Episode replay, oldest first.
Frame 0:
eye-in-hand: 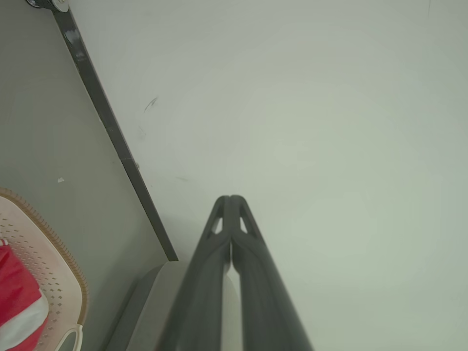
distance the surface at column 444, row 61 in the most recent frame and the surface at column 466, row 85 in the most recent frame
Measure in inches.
3.5 inches
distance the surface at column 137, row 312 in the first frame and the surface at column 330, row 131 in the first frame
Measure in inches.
27.8 inches
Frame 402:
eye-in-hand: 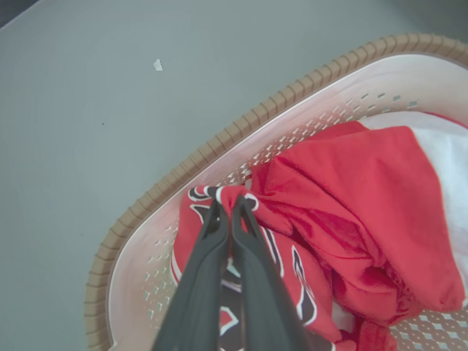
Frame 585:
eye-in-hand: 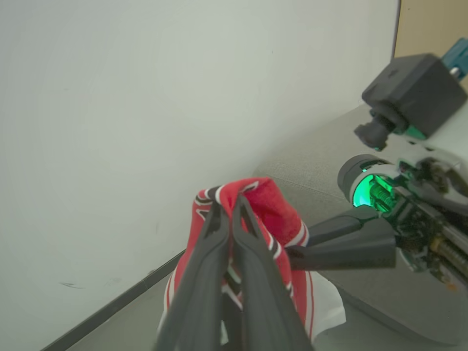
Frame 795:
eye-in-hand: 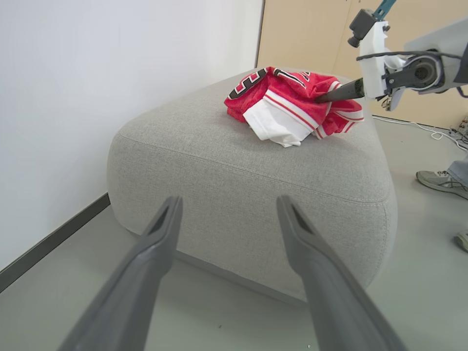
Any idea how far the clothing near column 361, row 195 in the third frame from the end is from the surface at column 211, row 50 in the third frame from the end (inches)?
10.5 inches
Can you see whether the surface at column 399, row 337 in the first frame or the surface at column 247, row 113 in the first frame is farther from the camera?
the surface at column 399, row 337 in the first frame
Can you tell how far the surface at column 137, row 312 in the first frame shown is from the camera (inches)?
24.7 inches
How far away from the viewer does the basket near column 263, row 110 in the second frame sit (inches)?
5.0 inches
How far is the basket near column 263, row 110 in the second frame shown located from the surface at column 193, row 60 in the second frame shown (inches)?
9.0 inches
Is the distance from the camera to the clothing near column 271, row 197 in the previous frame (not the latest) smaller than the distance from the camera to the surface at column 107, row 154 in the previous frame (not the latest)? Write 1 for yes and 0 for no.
1
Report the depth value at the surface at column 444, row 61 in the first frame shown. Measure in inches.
20.4 inches
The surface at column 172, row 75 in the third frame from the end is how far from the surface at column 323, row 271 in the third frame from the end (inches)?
11.1 inches
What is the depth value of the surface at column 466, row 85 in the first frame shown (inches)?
21.2 inches
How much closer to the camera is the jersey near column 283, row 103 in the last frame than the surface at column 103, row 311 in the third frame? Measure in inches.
10.9 inches
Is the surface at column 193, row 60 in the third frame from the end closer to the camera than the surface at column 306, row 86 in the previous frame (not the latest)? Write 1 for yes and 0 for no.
1
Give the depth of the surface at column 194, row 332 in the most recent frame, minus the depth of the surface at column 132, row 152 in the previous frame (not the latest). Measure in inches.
-5.2 inches
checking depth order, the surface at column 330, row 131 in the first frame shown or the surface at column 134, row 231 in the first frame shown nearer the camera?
the surface at column 330, row 131 in the first frame shown
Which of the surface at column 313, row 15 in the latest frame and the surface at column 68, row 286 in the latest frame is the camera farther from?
the surface at column 313, row 15 in the latest frame
